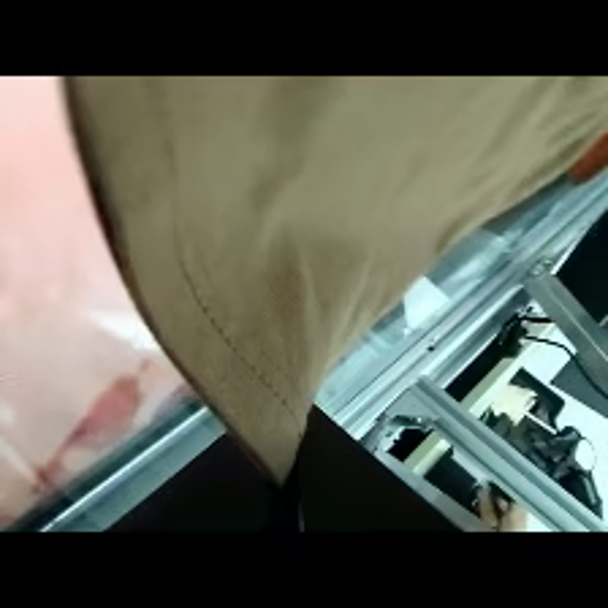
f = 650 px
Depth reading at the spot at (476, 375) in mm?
In camera coordinates, the spot at (476, 375) has a depth of 845 mm.
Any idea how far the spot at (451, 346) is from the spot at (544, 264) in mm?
Going straight from the spot at (451, 346) to the spot at (544, 264) covers 134 mm.
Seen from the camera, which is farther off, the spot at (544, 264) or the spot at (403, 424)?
Seen from the camera, of the spot at (544, 264) and the spot at (403, 424) the further one is the spot at (544, 264).
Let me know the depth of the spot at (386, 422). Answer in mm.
Seen from the camera, the spot at (386, 422) lies at a depth of 470 mm.
